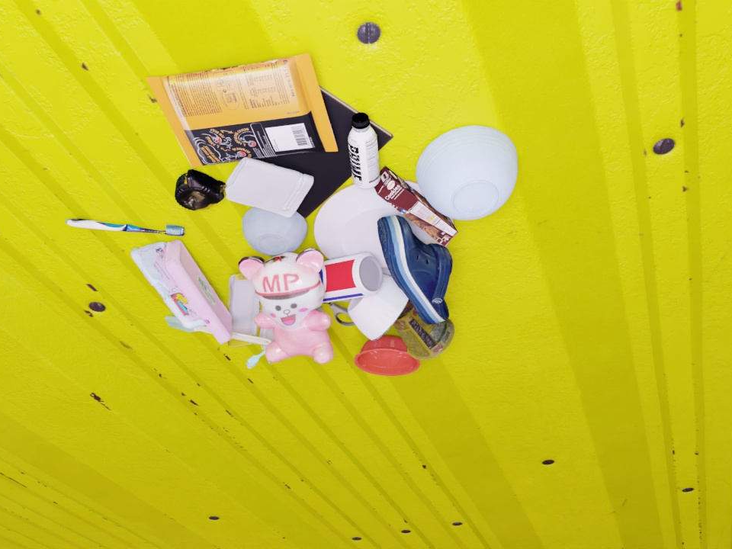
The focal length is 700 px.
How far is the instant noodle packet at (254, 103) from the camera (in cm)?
94.4
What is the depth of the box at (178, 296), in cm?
120.0
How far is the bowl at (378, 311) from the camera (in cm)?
120.6
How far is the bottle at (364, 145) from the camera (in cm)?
98.1
